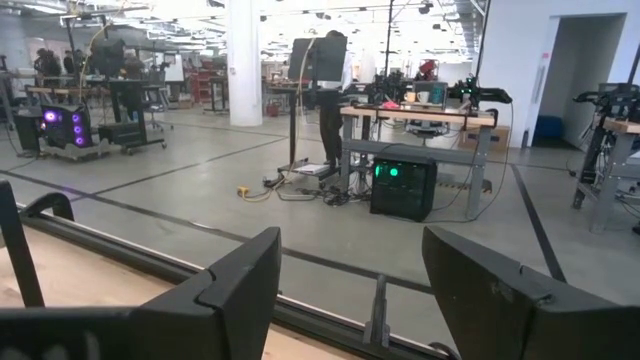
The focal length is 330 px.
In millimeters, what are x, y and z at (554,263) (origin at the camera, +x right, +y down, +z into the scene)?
(1487, 519, 2046)

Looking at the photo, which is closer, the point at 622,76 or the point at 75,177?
the point at 75,177

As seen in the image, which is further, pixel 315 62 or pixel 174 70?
pixel 174 70

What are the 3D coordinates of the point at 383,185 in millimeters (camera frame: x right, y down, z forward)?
(516, 29, 2684)

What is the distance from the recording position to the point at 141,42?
455.7 centimetres

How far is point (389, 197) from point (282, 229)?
0.923m

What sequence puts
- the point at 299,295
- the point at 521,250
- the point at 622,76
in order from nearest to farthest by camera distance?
the point at 299,295, the point at 521,250, the point at 622,76

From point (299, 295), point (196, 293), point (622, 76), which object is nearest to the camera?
point (196, 293)

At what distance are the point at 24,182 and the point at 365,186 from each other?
332.9cm

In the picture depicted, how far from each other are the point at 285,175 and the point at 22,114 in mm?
3346

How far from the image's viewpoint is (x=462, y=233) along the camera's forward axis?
242.6cm

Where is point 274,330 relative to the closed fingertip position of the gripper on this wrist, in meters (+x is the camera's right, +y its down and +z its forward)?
(-0.059, 0.136, 0.226)

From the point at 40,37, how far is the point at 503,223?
230.81 inches

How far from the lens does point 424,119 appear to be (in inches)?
100.66

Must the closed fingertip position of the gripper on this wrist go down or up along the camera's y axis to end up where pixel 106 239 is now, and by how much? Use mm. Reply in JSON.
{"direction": "down", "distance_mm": 66}

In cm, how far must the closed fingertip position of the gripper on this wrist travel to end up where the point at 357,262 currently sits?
198.0

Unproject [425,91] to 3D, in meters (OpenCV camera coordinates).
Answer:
(1.033, -0.894, 3.200)

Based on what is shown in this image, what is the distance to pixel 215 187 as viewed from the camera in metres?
3.213

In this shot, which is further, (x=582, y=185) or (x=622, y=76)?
(x=622, y=76)

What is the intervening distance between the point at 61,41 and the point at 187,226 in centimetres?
380.4

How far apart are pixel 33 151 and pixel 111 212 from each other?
2498 millimetres

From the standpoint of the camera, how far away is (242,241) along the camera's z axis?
221.7cm

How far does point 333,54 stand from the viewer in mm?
3040

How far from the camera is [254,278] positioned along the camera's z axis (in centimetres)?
7.7

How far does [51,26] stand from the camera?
423.8cm

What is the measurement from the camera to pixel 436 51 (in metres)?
4.565

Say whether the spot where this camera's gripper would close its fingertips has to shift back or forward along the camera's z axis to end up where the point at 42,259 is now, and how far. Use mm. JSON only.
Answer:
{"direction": "forward", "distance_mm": 334}
